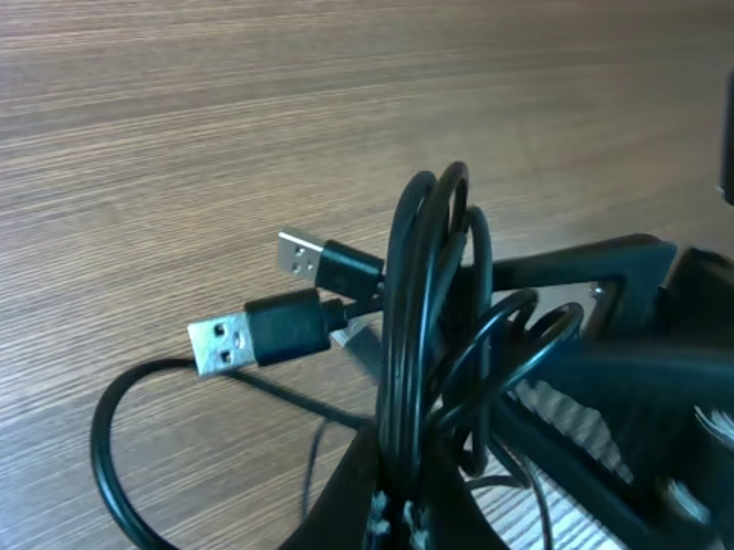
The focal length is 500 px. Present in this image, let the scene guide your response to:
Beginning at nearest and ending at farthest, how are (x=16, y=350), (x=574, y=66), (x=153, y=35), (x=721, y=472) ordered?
(x=721, y=472) → (x=16, y=350) → (x=153, y=35) → (x=574, y=66)

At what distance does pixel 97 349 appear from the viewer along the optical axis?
275mm

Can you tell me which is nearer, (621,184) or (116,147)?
(116,147)

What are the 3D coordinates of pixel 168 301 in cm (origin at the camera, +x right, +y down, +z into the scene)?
(-11.3, 1.5, 29.3)

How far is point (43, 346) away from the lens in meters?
0.27

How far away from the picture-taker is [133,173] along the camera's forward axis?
0.31 m

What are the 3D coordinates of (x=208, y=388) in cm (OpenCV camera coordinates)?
(-8.9, 6.4, 28.5)

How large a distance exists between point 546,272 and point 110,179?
0.856 feet

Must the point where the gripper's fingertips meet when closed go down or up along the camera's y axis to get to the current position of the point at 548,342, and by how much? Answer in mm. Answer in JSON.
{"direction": "up", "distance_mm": 18}

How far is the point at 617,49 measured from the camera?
485 mm

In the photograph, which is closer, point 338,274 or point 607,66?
point 338,274

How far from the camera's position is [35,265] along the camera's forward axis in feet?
0.91

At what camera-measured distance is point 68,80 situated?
312 mm

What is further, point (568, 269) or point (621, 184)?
point (621, 184)

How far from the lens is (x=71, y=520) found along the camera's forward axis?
0.25 m

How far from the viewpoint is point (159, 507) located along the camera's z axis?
0.26m

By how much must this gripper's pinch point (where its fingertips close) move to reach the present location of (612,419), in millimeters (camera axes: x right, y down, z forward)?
(56, 2, 24)

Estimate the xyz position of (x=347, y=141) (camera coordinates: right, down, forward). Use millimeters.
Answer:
(-13, -96, 358)

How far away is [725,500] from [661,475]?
0.01 metres

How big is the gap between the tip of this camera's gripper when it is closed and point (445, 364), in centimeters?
2.7

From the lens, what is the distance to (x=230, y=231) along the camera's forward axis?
314mm

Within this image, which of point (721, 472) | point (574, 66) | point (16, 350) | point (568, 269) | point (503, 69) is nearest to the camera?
point (721, 472)

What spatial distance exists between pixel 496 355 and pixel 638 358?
0.106ft

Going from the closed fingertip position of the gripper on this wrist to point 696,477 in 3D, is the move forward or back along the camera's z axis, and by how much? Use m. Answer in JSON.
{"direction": "forward", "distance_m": 0.017}

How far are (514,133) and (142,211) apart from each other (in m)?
0.29

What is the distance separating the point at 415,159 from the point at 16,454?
29.6cm

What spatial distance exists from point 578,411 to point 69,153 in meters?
0.31
